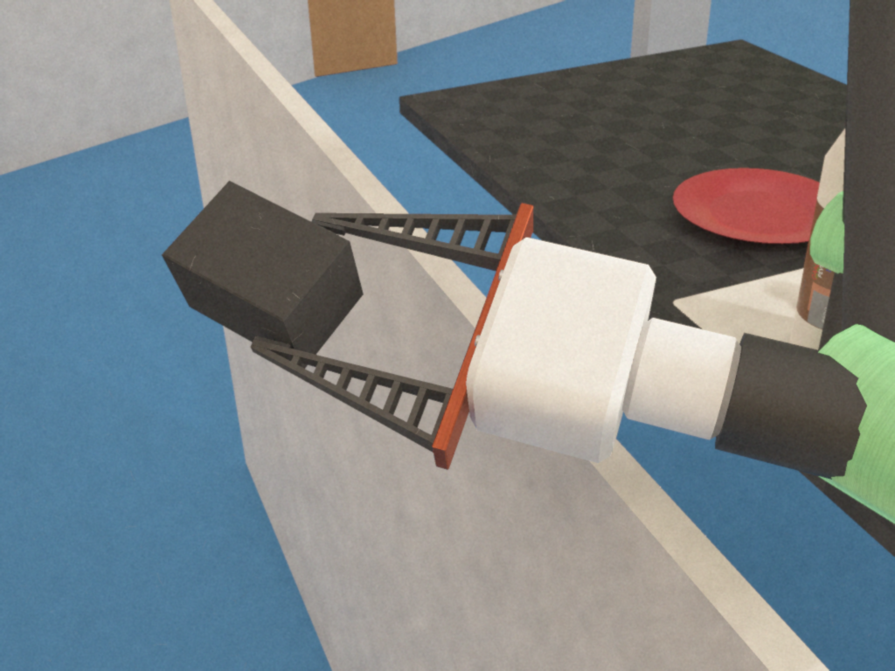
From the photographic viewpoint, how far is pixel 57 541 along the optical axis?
5.392 feet

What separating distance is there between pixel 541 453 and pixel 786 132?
1019 mm

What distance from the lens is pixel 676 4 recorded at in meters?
2.241

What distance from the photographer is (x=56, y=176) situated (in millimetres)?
2856

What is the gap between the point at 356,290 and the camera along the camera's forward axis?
0.482 m

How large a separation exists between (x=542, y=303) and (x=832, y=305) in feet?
1.567

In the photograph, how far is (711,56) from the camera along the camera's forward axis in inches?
66.29

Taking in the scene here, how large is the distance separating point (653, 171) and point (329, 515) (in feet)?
1.932

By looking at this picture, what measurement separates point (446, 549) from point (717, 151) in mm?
809

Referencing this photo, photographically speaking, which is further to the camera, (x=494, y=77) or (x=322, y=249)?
(x=494, y=77)

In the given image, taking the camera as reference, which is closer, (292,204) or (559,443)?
(559,443)

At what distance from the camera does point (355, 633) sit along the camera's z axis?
46.47 inches

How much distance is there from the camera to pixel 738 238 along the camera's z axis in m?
1.145

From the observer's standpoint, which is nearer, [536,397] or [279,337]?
[536,397]

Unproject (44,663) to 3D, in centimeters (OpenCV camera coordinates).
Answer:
(-56.6, 46.0, 143.9)

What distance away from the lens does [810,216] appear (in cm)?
117.9

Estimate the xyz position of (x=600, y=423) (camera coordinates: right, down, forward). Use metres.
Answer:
(0.060, 0.035, 0.404)

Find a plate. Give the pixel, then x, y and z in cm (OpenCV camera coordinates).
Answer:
(750, 204), at (35.7, -15.5, 121.0)
